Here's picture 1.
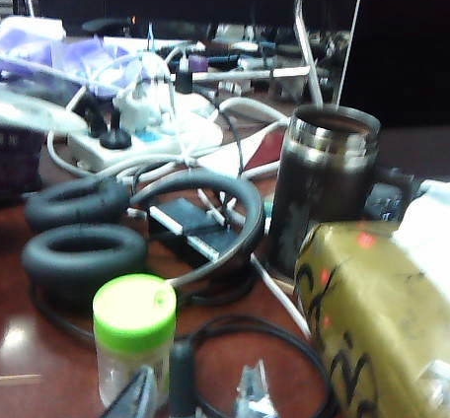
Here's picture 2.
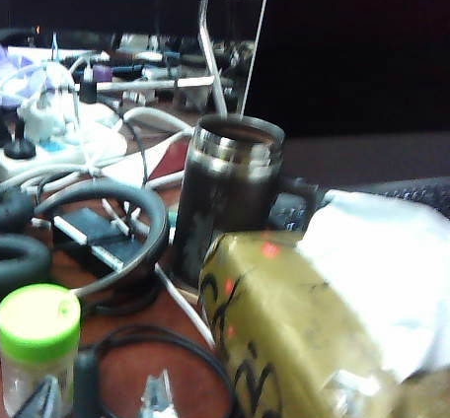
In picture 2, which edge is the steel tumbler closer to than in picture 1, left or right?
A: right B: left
B
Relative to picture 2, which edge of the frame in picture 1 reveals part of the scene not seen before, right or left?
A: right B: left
B
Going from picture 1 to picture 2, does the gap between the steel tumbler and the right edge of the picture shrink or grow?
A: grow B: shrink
A
